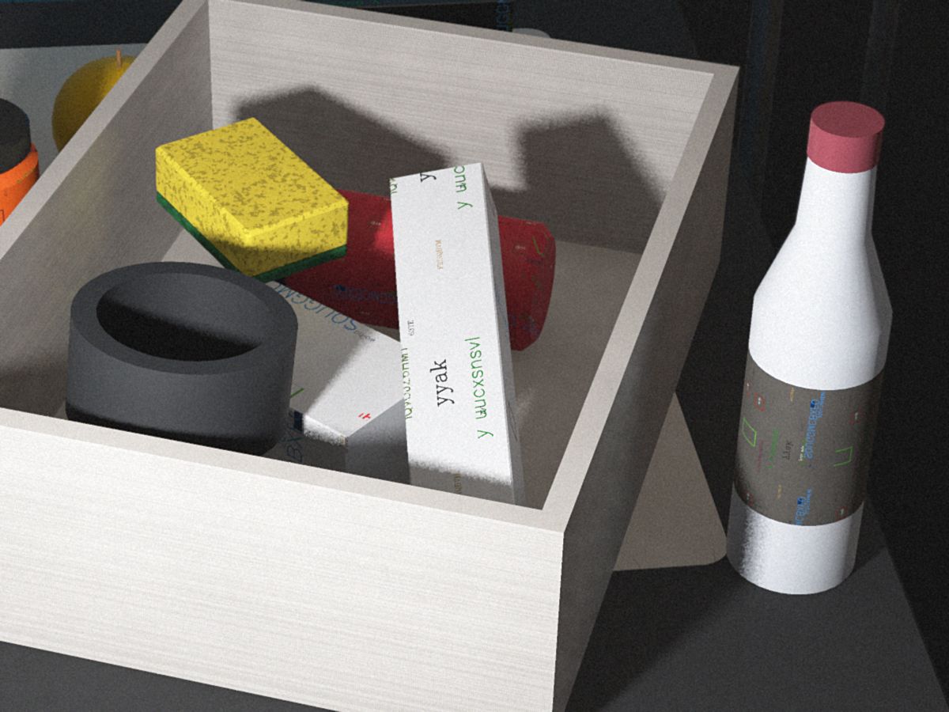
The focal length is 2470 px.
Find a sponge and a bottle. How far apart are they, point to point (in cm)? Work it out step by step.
Sponge: at (251, 201), depth ≈ 118.0 cm
Bottle: at (814, 372), depth ≈ 105.6 cm
Gap in the image plane ≈ 26.4 cm
Depth gap = 118.0 − 105.6 = 12.4 cm
Total distance = √(gap in the image plane² + depth gap²) = √(26.4² + 12.4²) = 29.2 cm
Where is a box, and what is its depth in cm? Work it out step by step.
Position in the image: (455, 336)
Edges: (401, 344), (508, 334)
Size in the image = √((508 − 401)² + (344 − 334)²) = 107 px
Actual size ≈ 4.9 cm
Distance from the camera = focal length × actual size ÷ size in the image = 2470 × 4.9 ÷ 107 = 113.1 cm
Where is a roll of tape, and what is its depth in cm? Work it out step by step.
Position in the image: (188, 331)
Edges: (69, 329), (292, 371)
Size in the image = √((292 − 69)² + (371 − 329)²) = 227 px
Actual size ≈ 9.6 cm
Distance from the camera = focal length × actual size ÷ size in the image = 2470 × 9.6 ÷ 227 = 104.5 cm
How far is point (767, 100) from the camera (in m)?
2.307
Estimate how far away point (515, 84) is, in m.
1.313
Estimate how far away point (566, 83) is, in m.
1.305
